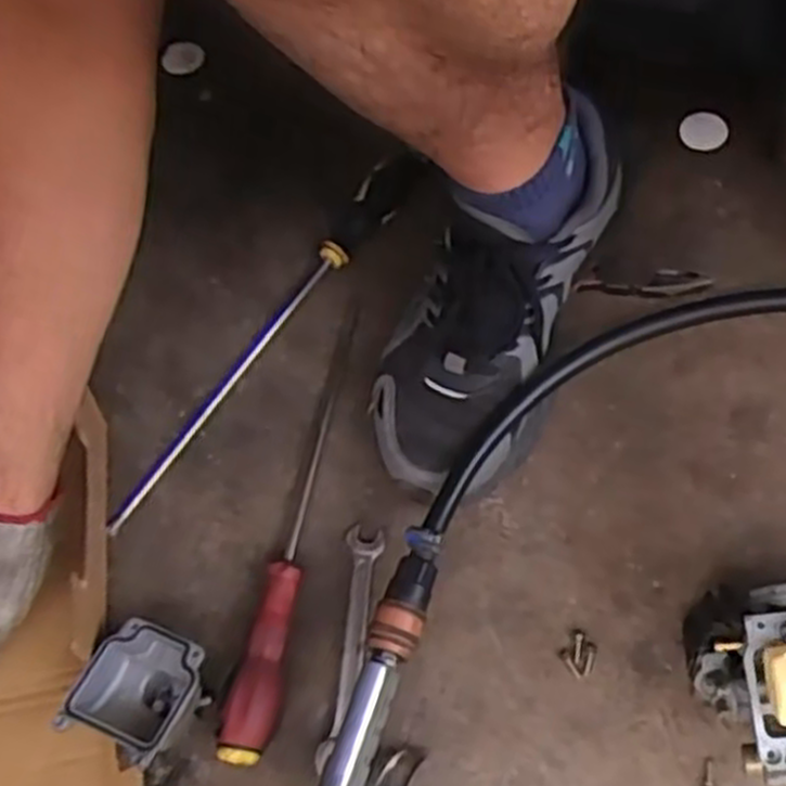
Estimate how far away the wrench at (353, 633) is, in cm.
51.0
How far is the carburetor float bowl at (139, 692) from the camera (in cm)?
48.4
